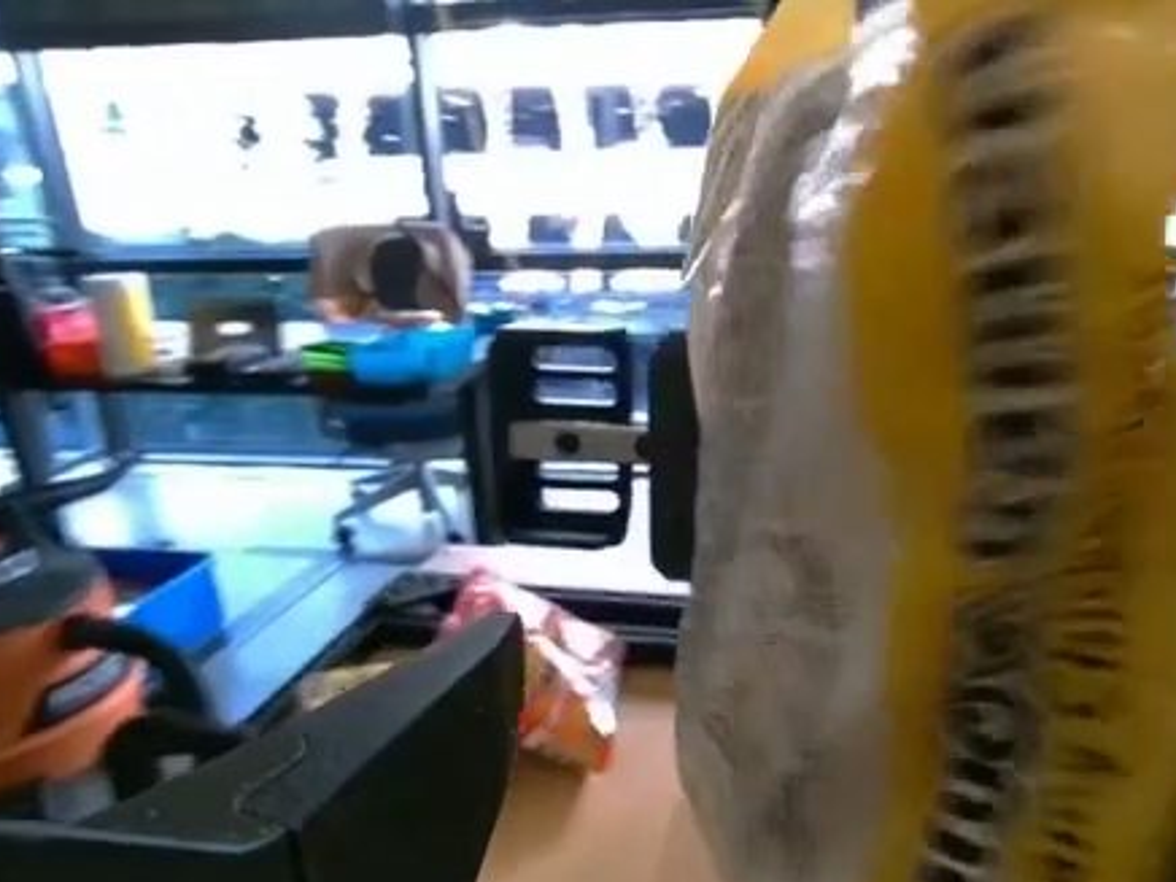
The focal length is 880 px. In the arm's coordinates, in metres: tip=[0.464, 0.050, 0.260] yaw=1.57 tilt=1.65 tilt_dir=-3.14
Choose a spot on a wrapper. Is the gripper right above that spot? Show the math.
Wrapper: at (573, 651)
Going straight down, the gripper lands: below the picture
Offset right in the picture ≈ -0.088 m
Offset up in the picture ≈ 0.386 m
Picture right, in the arm's axes = (cos(yaw), sin(yaw)) = (cos(1.57), sin(1.57)) = (0.001, 1.000)
Picture up, in the arm's axes = (-sin(yaw), cos(yaw)) = (-1.000, 0.001)
Move = offset right · picture right + offset up · picture up = -0.088 · (0.001, 1.000) + 0.386 · (-1.000, 0.001) = (-0.386, -0.088) m
New position = tip + move = (0.464, 0.050) + (-0.386, -0.088) = (0.078, -0.038) m
Distance to move = √((-0.386)² + (-0.088)²) = 0.396 m
Lined up (within 0.02 m)? 0.396 ≥ 0.02, so no
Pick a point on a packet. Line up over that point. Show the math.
Packet: at (975, 503)
Going straight down, the gripper lands: below the picture
Offset right in the picture ≈ 0.011 m
Offset up in the picture ≈ -0.035 m, ignoring height (the point only appears above the landing spot because of the viewpoint)
Picture right, in the arm's axes = (cos(yaw), sin(yaw)) = (cos(1.57), sin(1.57)) = (0.001, 1.000)
Picture up, in the arm's axes = (-sin(yaw), cos(yaw)) = (-1.000, 0.001)
Move = offset right · picture right + offset up · picture up = 0.011 · (0.001, 1.000) + (-0.035) · (-1.000, 0.001) = (0.035, 0.011) m
New position = tip + move = (0.464, 0.050) + (0.035, 0.011) = (0.499, 0.061) m
Distance to move = √(0.035² + 0.011²) = 0.037 m
Lined up to begin with (within 0.02 m)? 0.037 ≥ 0.02, so no
